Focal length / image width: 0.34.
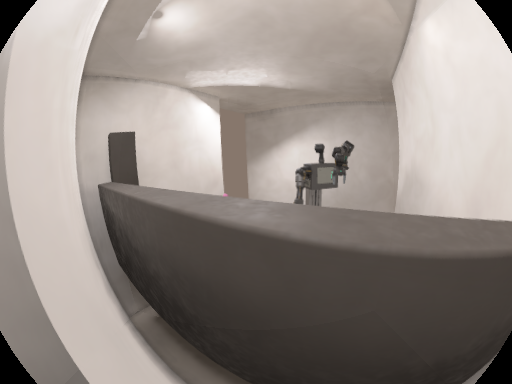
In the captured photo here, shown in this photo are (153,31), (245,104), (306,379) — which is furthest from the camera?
(245,104)

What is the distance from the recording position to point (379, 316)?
0.137 m

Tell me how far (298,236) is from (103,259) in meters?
1.813

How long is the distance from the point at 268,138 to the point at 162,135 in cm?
214.3

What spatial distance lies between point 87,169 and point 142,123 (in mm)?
701

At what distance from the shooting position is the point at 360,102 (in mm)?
2261

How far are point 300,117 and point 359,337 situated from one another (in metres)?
3.199

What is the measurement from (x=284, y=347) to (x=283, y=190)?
125.37 inches

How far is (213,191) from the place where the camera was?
2.347m

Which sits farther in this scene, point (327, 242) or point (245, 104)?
point (245, 104)

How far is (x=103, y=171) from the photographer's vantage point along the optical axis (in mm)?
1117

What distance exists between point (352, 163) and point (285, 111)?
152.7 centimetres

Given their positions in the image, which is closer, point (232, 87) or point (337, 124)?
point (232, 87)

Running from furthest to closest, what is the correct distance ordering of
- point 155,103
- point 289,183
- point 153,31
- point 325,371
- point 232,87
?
point 289,183
point 232,87
point 155,103
point 153,31
point 325,371

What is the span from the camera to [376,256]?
136mm

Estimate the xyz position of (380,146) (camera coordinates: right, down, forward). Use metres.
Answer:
(1.996, -0.730, 2.256)

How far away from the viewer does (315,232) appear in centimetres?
18.5

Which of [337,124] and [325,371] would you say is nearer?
[325,371]

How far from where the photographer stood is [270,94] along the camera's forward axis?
2281mm

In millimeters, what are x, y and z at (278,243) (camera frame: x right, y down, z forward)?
(26, 59, 194)

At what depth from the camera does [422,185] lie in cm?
84.4

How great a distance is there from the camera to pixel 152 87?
54.70 inches

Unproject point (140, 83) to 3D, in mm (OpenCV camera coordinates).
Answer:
(-1167, -1096, 1262)
